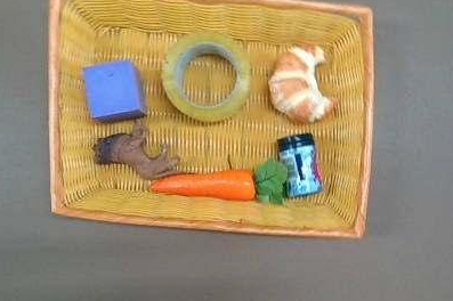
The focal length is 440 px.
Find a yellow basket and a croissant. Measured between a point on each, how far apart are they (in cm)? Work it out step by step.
Yellow basket: at (102, 24), depth ≈ 58.2 cm
Croissant: at (297, 96), depth ≈ 56.2 cm
Difference in the image plane ≈ 27.7 cm
Depth difference = 58.2 − 56.2 = 2.0 cm
Total distance = √(difference in the image plane² + depth difference²) = √(27.7² + 2.0²) = 27.8 cm
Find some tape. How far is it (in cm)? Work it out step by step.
Position in the image: (201, 43)
Edges: (206, 31), (206, 121)
Apparent size = 121 − 31 = 90 px
Physical size ≈ 11.2 cm
Depth = focal length × physical size ÷ apparent size = 440 × 11.2 ÷ 90 = 54.8 cm
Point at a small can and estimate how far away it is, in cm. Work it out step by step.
Position in the image: (297, 149)
Edges: (294, 136), (305, 194)
Apparent size = √((305 − 294)² + (194 − 136)²) = 59 px
Physical size ≈ 7.6 cm
Depth = focal length × physical size ÷ apparent size = 440 × 7.6 ÷ 59 = 56.7 cm
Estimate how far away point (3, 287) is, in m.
0.607
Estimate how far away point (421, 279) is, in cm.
62.6
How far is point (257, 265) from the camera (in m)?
0.617
